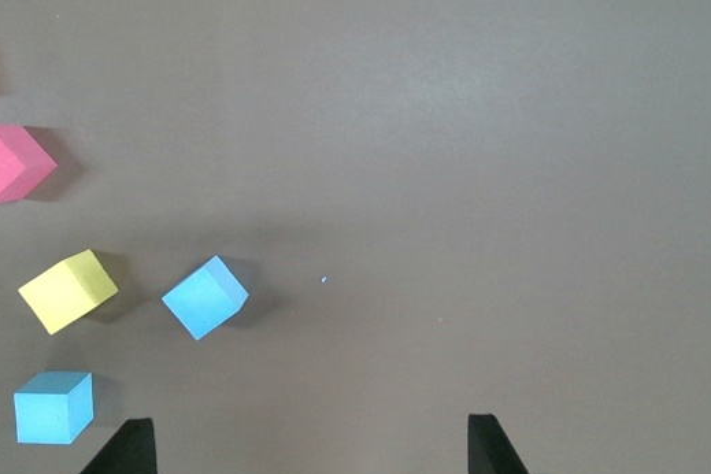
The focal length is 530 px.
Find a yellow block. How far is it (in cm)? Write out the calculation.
Position in the image: (65, 292)
Endpoints: (53, 267), (84, 314)
Apparent size = sqrt((84 - 53)^2 + (314 - 267)^2) = 56 px
Physical size ≈ 5.9 cm
Depth = focal length * physical size / apparent size = 530 * 5.9 / 56 = 55.8 cm
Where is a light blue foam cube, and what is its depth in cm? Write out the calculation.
Position in the image: (56, 402)
Endpoints: (53, 371), (53, 443)
Apparent size = 443 - 371 = 72 px
Physical size ≈ 8.3 cm
Depth = focal length * physical size / apparent size = 530 * 8.3 / 72 = 61.1 cm
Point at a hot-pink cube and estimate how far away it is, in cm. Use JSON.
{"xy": [2, 162], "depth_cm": 54.2}
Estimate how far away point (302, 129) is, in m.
0.594
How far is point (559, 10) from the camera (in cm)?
57.1
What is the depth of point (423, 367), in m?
0.641
